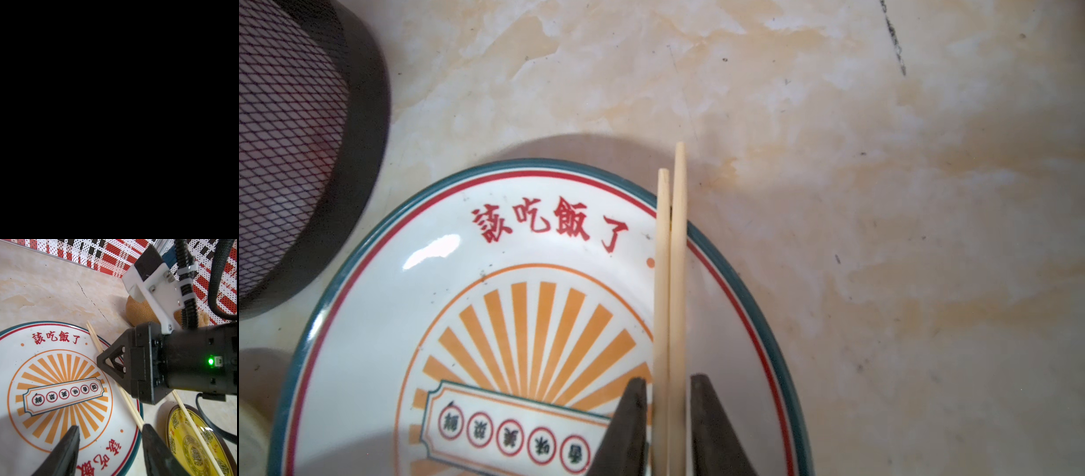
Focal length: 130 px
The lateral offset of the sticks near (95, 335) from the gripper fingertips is 24 millimeters left.
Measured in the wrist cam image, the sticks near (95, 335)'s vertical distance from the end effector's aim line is 16 millimeters up.
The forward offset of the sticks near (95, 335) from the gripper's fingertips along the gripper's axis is 151 millimeters.
